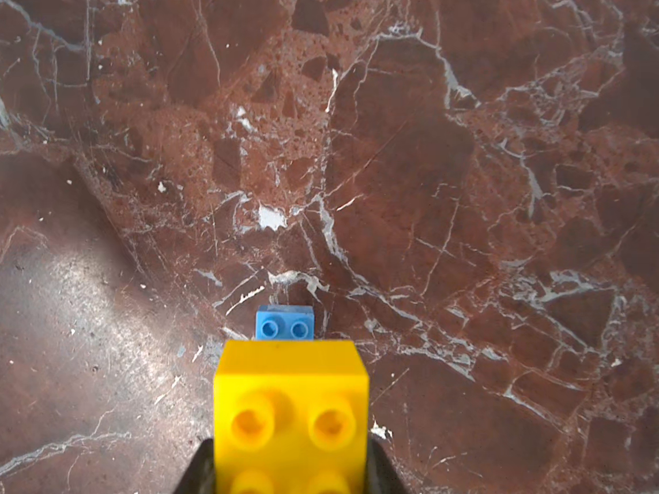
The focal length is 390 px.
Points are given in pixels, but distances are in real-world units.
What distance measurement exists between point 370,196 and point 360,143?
0.034 m

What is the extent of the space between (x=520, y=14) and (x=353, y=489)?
0.295m

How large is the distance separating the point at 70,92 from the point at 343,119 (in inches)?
7.43

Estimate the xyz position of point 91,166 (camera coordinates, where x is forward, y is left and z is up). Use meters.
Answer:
(0.252, 0.166, 0.052)

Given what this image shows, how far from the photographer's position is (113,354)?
26.1 centimetres

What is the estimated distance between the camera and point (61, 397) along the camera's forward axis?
26.0 cm

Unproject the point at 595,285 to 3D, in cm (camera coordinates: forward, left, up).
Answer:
(28.9, -17.8, -2.4)

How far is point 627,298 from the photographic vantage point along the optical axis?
0.955ft

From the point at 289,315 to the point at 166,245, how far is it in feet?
0.356

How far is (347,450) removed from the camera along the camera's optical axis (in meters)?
0.082

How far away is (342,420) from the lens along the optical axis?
0.082 metres

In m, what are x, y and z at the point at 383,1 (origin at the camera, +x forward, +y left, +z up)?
(0.263, -0.034, 0.154)

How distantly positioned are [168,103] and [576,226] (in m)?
0.289

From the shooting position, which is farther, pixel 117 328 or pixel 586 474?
pixel 586 474

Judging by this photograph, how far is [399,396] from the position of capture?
0.281 meters

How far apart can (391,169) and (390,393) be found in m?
0.145

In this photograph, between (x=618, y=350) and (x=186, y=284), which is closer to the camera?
(x=186, y=284)

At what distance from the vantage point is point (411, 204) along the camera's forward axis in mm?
274

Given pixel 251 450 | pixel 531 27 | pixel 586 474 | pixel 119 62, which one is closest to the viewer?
pixel 251 450

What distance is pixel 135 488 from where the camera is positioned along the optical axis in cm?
26.8

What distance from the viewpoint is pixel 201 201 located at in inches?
10.24

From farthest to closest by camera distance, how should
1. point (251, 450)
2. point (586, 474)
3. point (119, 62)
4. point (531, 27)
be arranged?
1. point (586, 474)
2. point (531, 27)
3. point (119, 62)
4. point (251, 450)
